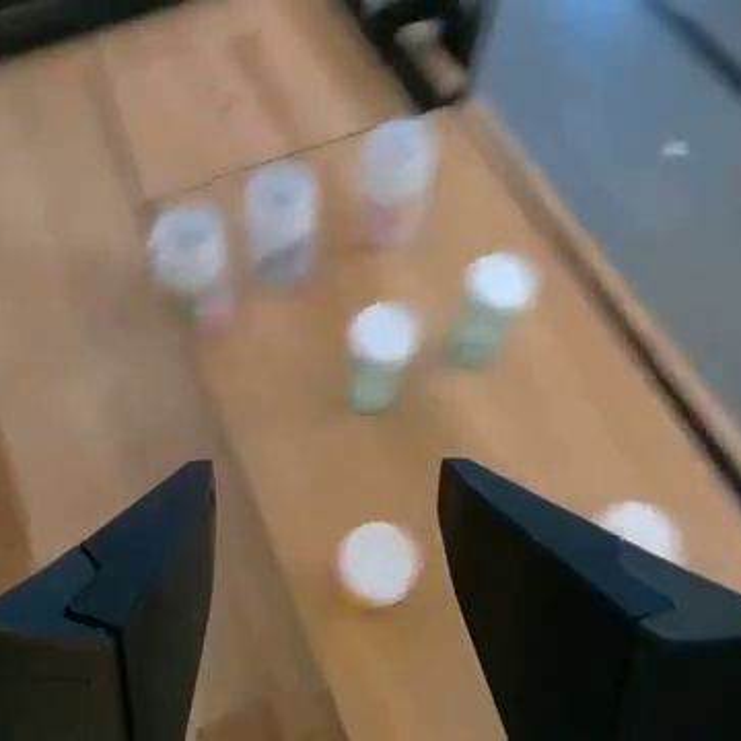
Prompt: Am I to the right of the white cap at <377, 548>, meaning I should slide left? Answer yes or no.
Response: no

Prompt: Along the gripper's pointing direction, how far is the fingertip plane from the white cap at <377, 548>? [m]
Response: 0.099m forward.

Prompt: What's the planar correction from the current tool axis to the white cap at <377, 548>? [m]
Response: 0.025m right, 0.083m down.

